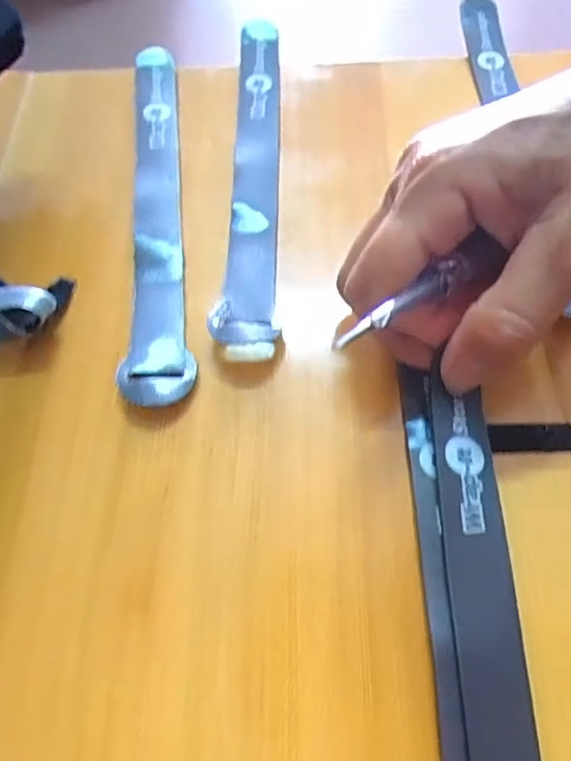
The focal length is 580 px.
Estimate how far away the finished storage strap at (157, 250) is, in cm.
25.3
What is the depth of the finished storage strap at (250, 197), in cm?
25.6
